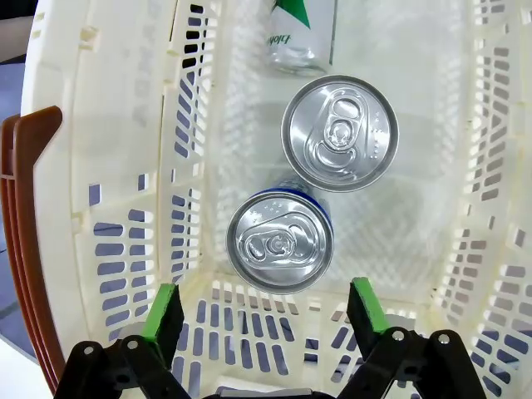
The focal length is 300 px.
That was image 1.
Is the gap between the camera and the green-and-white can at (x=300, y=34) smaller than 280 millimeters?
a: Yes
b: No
a

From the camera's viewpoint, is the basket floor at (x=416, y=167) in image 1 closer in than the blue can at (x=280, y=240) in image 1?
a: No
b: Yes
a

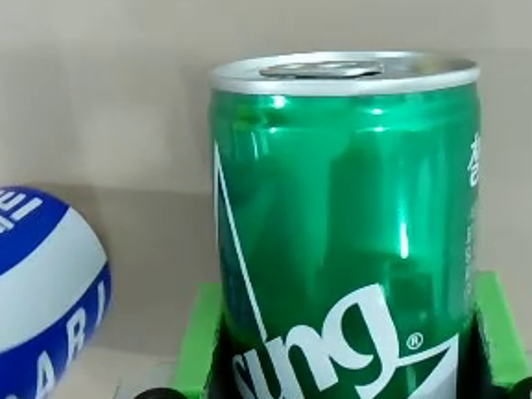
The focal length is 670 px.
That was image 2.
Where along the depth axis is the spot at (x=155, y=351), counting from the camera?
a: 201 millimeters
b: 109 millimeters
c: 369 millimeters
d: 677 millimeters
a

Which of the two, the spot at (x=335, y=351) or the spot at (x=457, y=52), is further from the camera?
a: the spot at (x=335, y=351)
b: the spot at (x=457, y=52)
b

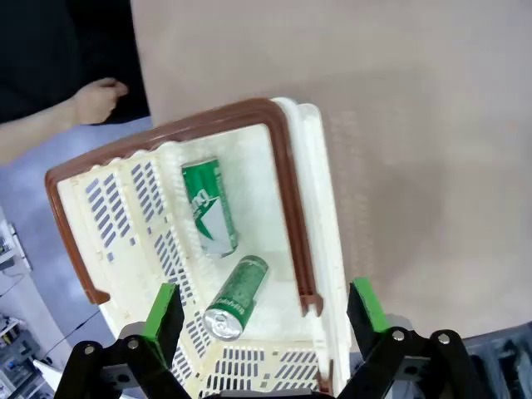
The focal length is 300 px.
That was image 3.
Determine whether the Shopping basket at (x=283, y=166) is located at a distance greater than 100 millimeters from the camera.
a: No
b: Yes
b

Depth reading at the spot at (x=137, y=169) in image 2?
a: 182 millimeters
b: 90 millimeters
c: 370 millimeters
a

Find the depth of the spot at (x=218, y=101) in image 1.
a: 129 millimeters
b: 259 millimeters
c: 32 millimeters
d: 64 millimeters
b

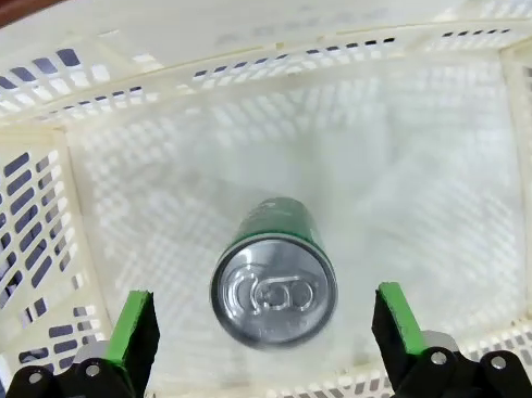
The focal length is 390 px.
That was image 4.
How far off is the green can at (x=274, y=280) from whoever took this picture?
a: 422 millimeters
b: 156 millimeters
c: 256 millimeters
b

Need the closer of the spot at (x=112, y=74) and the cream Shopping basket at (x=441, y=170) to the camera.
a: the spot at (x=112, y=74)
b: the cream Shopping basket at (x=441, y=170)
a

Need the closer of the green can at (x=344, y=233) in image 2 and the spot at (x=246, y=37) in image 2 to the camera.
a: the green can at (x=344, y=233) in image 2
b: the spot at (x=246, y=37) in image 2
a

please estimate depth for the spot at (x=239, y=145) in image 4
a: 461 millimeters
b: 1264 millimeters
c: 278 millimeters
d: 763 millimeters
c

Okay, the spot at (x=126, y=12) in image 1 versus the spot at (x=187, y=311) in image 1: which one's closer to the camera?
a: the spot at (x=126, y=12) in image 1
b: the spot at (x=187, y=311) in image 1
a

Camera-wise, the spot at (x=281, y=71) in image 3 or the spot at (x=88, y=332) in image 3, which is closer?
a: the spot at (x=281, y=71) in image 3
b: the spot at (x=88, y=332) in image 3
a

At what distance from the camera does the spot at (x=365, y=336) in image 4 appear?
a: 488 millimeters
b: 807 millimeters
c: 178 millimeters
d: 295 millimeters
d

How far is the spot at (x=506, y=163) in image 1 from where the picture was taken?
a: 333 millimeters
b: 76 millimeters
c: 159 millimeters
c

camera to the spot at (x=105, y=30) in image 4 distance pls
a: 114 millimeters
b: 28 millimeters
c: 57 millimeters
a

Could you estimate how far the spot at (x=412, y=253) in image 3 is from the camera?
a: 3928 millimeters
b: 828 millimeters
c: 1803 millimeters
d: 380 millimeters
d

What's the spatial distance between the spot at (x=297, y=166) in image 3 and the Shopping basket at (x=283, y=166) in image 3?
9 millimeters

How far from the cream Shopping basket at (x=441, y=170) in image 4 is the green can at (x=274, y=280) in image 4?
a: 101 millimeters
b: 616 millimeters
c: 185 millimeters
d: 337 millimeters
c

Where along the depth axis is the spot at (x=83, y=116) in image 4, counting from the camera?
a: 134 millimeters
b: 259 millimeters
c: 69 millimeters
b

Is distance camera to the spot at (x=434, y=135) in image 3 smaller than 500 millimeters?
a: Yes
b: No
a

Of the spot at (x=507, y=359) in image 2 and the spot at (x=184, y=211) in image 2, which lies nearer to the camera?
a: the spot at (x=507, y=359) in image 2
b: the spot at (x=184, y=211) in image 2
a

